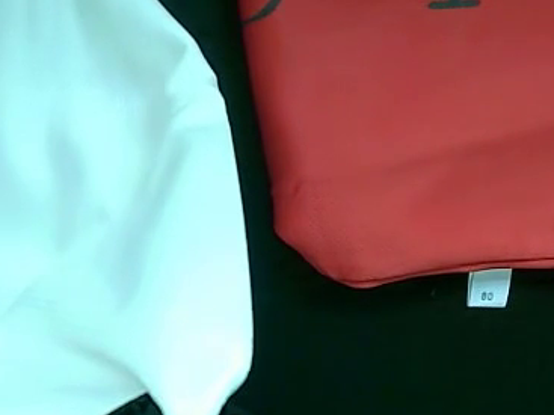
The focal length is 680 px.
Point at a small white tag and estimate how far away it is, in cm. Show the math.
Pixel: (489, 287)
Edges: (468, 288), (509, 288)
Size in the image = 509 - 468 = 41 px
True size ≈ 1.5 cm
Depth = focal length × true size / size in the image = 680 × 1.5 / 41 = 24.9 cm
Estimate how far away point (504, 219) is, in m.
0.223
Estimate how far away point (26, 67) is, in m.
0.199
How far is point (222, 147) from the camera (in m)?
0.162
